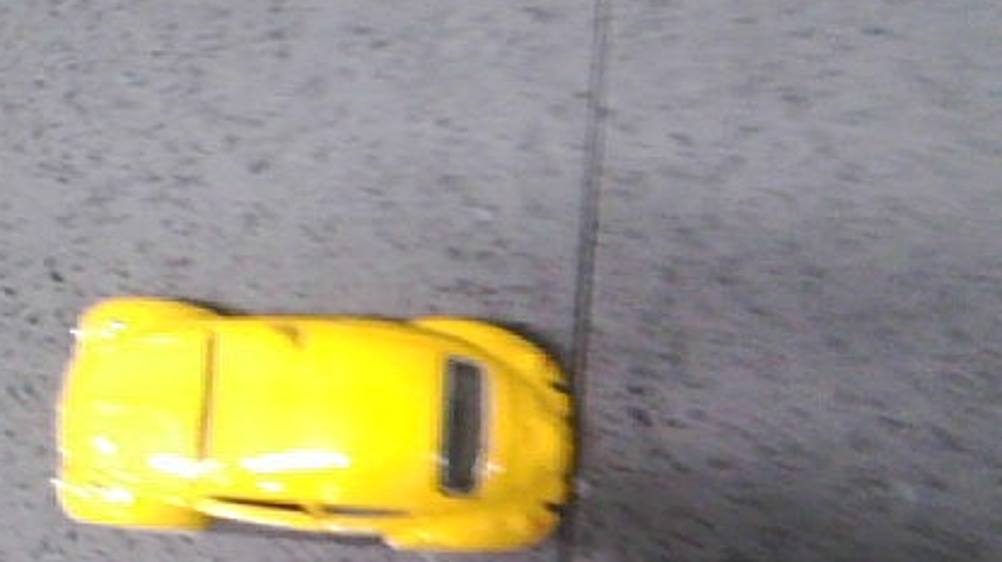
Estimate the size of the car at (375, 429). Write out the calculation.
Physical size ≈ 10.5 cm
Endpoints: (58, 409), (571, 442)
Size in pixels = √((571 - 58)² + (442 - 409)²) = 514 px
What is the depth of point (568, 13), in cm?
27.4
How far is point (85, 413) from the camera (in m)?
0.240
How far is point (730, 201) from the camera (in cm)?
26.1
